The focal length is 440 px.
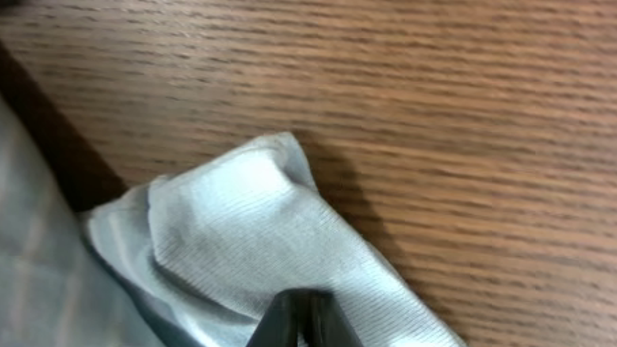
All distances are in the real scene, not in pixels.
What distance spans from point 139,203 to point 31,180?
0.084 ft

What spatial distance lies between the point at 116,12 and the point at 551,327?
11.1 centimetres

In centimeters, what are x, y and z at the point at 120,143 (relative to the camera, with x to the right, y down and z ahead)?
(-4.3, -0.7, 10.2)

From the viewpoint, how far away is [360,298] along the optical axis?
90 mm

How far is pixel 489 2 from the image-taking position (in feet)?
0.24

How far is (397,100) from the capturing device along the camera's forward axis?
82mm

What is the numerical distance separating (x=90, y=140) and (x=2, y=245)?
0.098 feet

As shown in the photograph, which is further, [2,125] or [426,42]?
[2,125]

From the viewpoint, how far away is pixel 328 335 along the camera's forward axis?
0.237ft

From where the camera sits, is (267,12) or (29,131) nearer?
(267,12)

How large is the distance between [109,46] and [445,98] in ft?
0.23

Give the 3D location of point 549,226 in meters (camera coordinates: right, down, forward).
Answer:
(0.046, 0.010, 0.083)

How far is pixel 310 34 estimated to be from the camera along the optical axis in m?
0.08

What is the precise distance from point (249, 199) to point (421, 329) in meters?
0.04

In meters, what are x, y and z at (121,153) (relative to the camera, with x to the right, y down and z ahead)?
(-0.043, -0.005, 0.102)

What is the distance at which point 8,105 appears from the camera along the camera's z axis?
0.349 feet

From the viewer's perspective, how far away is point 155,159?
0.10 m

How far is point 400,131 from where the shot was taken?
0.276 ft

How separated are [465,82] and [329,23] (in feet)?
0.09

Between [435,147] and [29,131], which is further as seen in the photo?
[29,131]

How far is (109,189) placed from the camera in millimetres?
107
